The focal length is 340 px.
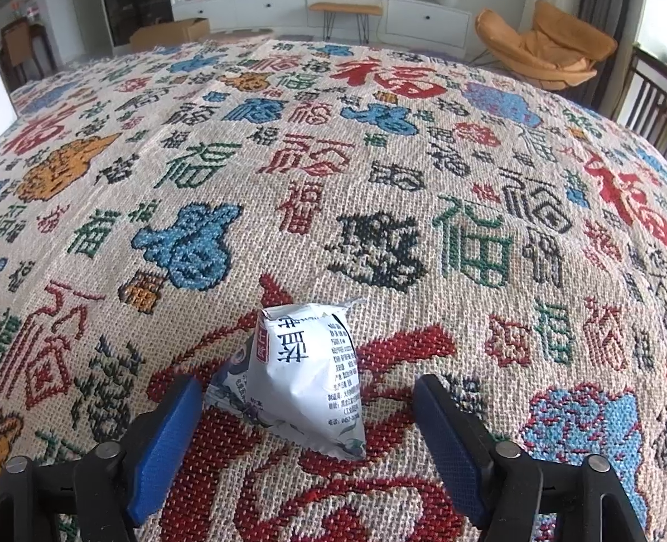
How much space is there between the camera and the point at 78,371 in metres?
0.111

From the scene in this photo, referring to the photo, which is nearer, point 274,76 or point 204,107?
point 204,107

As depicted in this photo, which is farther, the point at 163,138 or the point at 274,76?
the point at 274,76

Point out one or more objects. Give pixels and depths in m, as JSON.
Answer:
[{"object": "small white puffed-up snack packet", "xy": [309, 378], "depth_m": 0.092}]

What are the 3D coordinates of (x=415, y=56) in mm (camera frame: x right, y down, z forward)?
(115, -287, 387)

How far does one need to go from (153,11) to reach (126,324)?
341.2 centimetres

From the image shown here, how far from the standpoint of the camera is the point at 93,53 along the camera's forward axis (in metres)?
2.552

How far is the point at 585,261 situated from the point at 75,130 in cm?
43.2

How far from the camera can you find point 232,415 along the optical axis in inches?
4.31

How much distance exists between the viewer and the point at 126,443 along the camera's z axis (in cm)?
6.5

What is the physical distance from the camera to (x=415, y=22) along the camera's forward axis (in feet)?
6.430

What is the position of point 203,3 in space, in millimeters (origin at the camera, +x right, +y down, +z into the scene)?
(-985, -2216, 2030)

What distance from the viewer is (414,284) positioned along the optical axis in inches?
5.90

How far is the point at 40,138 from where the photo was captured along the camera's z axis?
0.253 meters

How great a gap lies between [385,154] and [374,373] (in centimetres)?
14.6

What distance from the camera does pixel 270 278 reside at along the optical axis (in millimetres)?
148

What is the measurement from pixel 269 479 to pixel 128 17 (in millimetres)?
3673

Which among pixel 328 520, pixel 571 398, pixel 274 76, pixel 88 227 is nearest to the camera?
pixel 328 520
